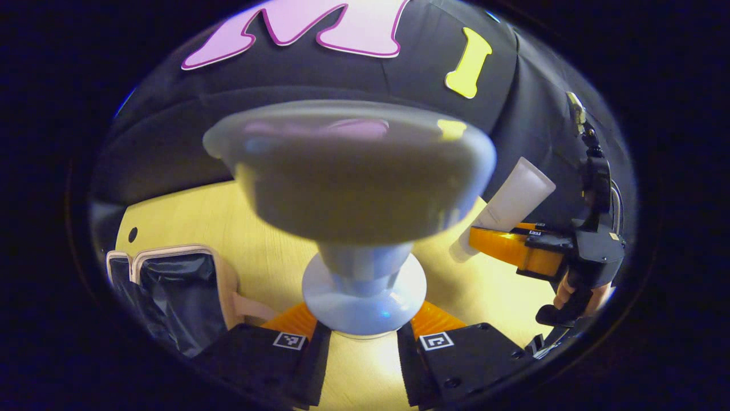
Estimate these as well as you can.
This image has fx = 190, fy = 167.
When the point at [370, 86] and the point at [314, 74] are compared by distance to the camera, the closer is the point at [314, 74].
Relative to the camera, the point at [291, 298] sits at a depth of 20.9 cm.
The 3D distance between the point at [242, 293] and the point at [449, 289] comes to 32.5 cm.
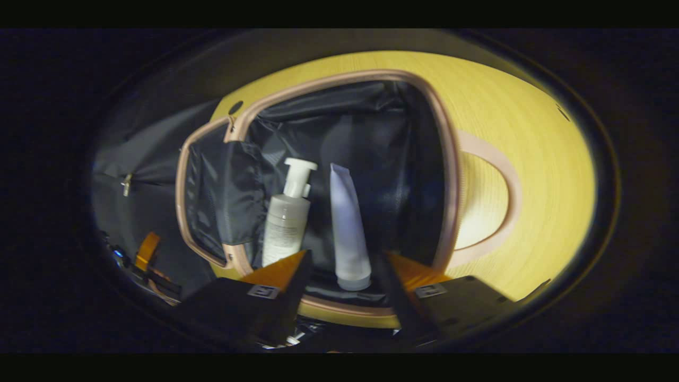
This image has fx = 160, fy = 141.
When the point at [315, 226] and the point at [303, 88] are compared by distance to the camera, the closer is the point at [303, 88].
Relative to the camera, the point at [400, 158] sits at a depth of 16.3 cm.
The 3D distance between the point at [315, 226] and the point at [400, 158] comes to 13.6 cm.
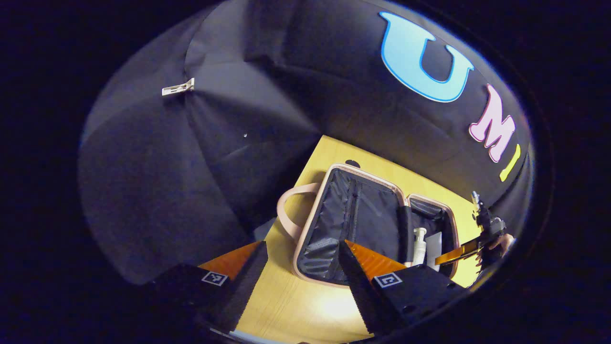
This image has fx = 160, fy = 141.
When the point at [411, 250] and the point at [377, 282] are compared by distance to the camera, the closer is the point at [377, 282].
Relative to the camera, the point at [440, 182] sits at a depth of 54.2 cm.
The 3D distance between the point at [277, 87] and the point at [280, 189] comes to 52.2 cm.
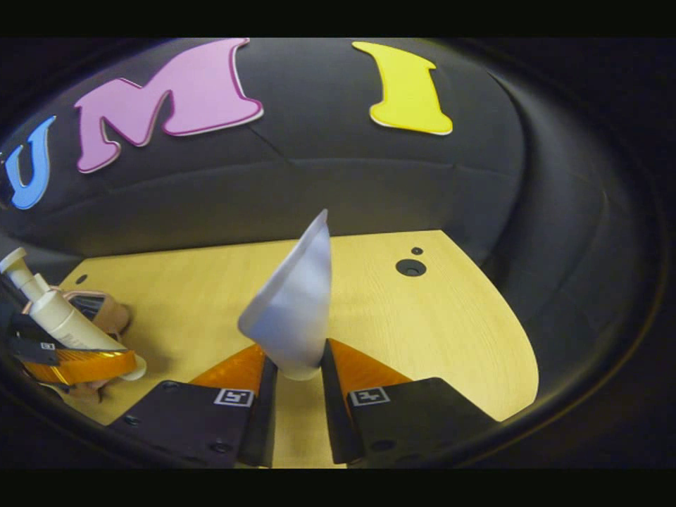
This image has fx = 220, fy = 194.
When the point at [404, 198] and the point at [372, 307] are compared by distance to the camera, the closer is the point at [372, 307].
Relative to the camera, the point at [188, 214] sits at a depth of 34.0 cm.
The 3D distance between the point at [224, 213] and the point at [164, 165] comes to 17.3 cm.
